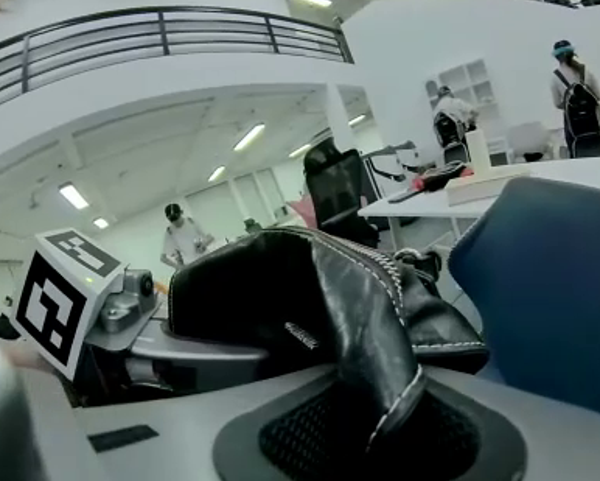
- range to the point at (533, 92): 1.6 m.
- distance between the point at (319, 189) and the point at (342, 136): 2.1 m.
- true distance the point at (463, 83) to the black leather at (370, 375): 3.6 m.
